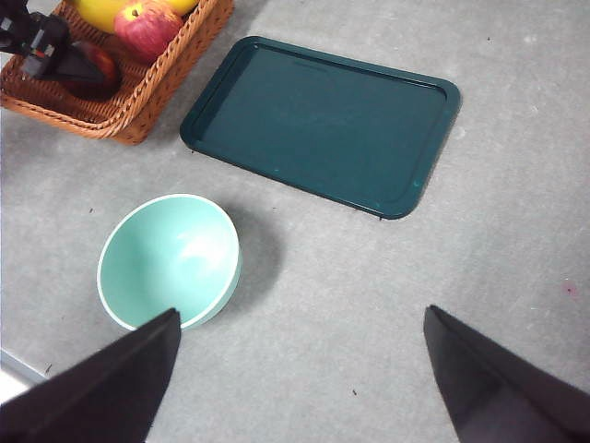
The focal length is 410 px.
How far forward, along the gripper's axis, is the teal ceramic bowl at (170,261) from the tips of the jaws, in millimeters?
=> 253 mm
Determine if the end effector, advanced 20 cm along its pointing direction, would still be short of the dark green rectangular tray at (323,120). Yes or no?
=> yes
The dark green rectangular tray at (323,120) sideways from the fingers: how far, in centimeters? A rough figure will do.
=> right 2 cm
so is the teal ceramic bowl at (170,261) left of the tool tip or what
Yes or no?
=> yes
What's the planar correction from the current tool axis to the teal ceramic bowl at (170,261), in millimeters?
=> left 127 mm, down 109 mm
